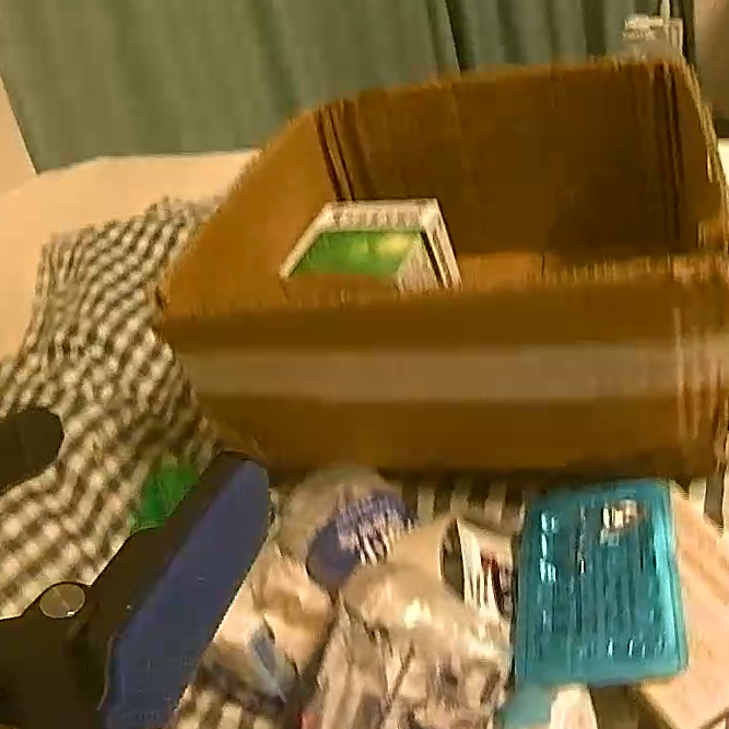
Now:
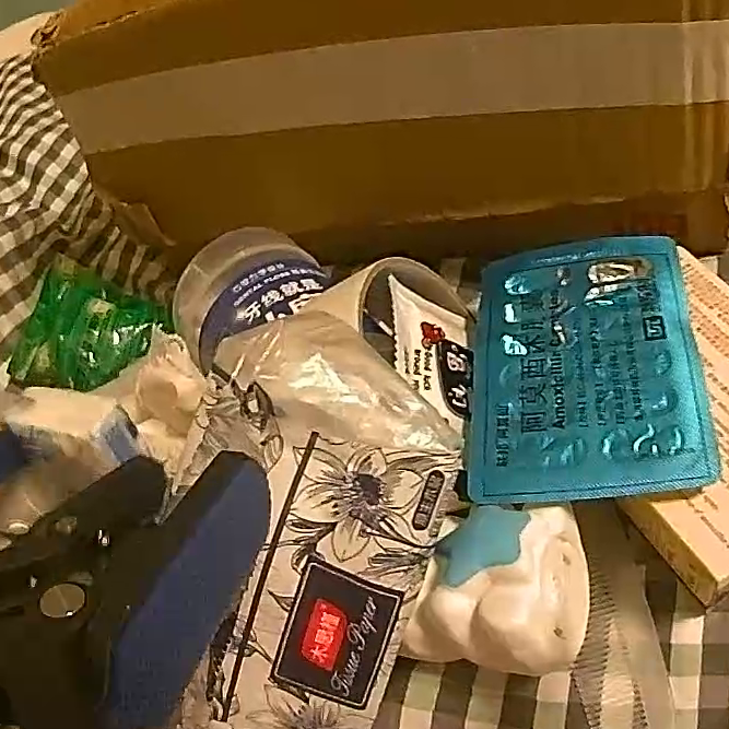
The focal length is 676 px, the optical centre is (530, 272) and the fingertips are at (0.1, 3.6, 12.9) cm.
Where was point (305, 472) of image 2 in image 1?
[406, 670]
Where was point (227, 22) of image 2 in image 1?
[320, 325]
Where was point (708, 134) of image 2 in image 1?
[696, 409]
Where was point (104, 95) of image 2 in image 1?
[218, 361]
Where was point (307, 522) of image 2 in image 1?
[407, 699]
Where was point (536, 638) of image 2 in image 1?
out of view
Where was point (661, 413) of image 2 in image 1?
[649, 625]
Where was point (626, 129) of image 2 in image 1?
[634, 410]
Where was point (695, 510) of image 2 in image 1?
[671, 689]
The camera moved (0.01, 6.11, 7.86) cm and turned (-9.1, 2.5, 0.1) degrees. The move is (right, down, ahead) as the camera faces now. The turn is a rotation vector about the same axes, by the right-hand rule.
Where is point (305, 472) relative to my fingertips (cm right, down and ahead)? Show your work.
Match in image 1: (406, 670)
Lens distortion: too large to triangulate
Estimated depth ~ 15.0 cm
Right of the camera ~ -5.4 cm
Down from the camera ~ 4.8 cm
From the fingertips = (right, down, depth) - fingertips = (-5.4, 4.8, 15.0) - (0.1, 3.6, 12.9) = (-5.5, 1.2, 2.1) cm
If I closed now, would that point be between the fingertips? no
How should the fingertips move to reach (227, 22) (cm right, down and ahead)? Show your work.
Match in image 1: (320, 325)
Lens distortion: too large to triangulate
Estimated depth ~ 19.4 cm
Right of the camera ~ -9.9 cm
Down from the camera ~ -8.2 cm
From the fingertips = (right, down, depth) - fingertips = (-9.9, -8.2, 19.4) - (0.1, 3.6, 12.9) = (-10.0, -11.8, 6.5) cm
If I closed now, would that point be between the fingertips? no
